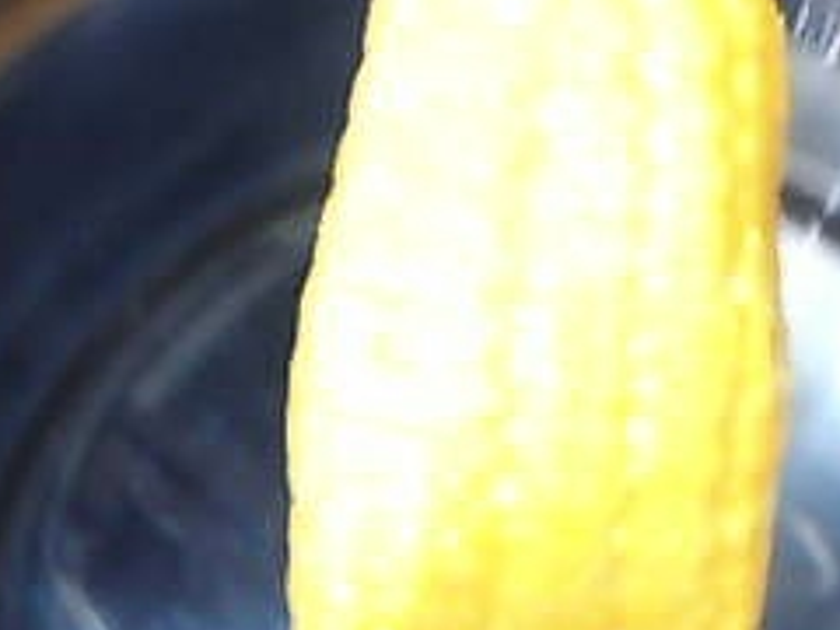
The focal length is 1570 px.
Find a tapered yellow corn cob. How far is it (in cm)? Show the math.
Pixel: (533, 540)
Edge pixels: (287, 559), (763, 572)
Apparent span = √((763 − 287)² + (572 − 559)²) = 476 px
Actual span ≈ 3.4 cm
Depth = focal length × actual span / apparent span = 1570 × 3.4 / 476 = 11.2 cm
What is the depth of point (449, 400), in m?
0.107
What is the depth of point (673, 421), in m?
0.108
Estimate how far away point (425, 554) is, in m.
0.108
